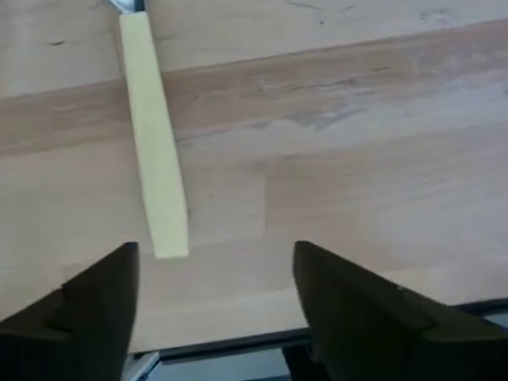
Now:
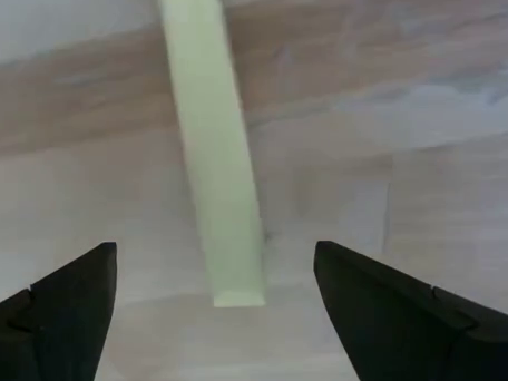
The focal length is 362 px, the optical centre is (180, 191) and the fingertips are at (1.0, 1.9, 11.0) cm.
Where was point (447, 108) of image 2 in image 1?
[293, 134]
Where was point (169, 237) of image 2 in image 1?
[119, 211]
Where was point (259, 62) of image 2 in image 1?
[182, 103]
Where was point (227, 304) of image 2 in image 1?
[164, 257]
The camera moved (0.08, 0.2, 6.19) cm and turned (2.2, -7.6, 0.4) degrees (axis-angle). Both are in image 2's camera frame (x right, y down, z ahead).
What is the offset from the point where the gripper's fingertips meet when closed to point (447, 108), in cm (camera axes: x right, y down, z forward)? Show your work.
In image 1: (293, 134)
Lens distortion: small
Without the rotation = (293, 134) rotated by (-2.2, 7.6, -0.4) degrees = (347, 145)
Parallax in x = 347 - 447 = -100 px
Pixels from centre = 347 - 180 = 167 px
Depth = (focal length * move right - pixels from centre * move ahead) / parallax = (362 * 0.08 - 167 * 6.19) / (-100) = (28.96 - 1033.73) / (-100) = -1004.77 / (-100) = 10.0 cm
Right of the camera = (x - centre x) * depth / focal length = (447 - 180) * 10.0 / 362 = 7.4 cm
Down from the camera = (y - centre y) * depth / focal length = (108 - 191) * 10.0 / 362 = -2.3 cm
From the fingertips = (right, down, depth) - fingertips = (7.4, -2.3, 10.0) - (1.0, 1.9, 11.0) = (6.4, -4.2, -1.0) cm
Between the fingers? no
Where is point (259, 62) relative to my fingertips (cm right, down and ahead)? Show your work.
In image 1: (182, 103)
Lens distortion: small
Without the rotation = (182, 103) rotated by (-2.2, 7.6, -0.4) degrees = (230, 117)
Parallax in y = 117 - 62 = 55 px
Pixels from centre = 117 - 191 = -74 px
Depth = (focal length * move down - pixels from centre * move ahead) / parallax = (362 * 0.2 - (-74) * 6.19) / 55 = (72.4 - (-458.06)) / 55 = 530.46 / 55 = 9.6 cm
Right of the camera = (x - centre x) * depth / focal length = (259 - 180) * 9.6 / 362 = 2.1 cm
Down from the camera = (y - centre y) * depth / focal length = (62 - 191) * 9.6 / 362 = -3.4 cm
From the fingertips = (right, down, depth) - fingertips = (2.1, -3.4, 9.6) - (1.0, 1.9, 11.0) = (1.1, -5.3, -1.4) cm
Between the fingers? no
